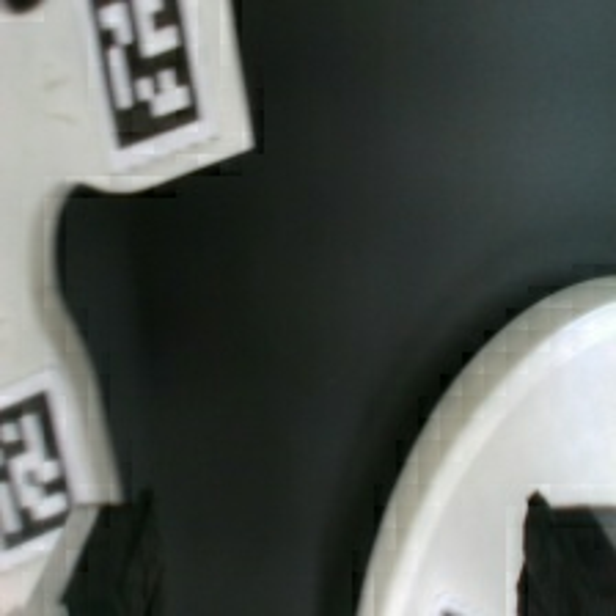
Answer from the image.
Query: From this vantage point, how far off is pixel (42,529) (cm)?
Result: 10.7 centimeters
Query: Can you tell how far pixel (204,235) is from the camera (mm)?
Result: 141 millimeters
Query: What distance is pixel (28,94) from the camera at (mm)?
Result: 95 millimeters
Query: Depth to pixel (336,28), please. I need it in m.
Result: 0.137 meters
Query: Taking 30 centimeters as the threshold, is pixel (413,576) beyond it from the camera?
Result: No
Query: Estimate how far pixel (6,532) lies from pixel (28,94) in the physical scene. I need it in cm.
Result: 6.0 centimeters
